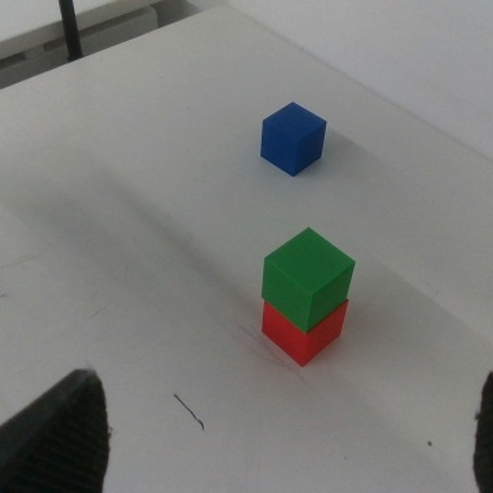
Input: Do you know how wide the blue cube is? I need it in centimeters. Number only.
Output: 7.8
